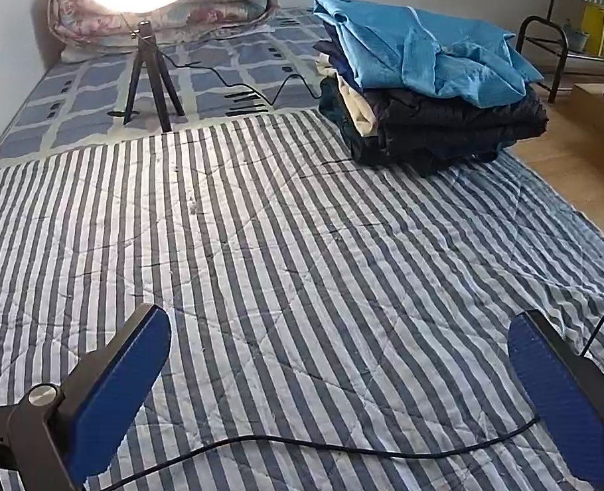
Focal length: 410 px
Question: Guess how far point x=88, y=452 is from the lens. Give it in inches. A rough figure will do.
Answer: Roughly 3 in

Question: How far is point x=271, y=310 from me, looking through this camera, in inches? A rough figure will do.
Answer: Roughly 17 in

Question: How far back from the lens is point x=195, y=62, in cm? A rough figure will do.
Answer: Roughly 100 cm

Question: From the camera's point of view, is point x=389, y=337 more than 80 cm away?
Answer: Nope

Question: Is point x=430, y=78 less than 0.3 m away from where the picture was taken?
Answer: Nope

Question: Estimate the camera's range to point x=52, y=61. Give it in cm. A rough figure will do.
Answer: Roughly 108 cm

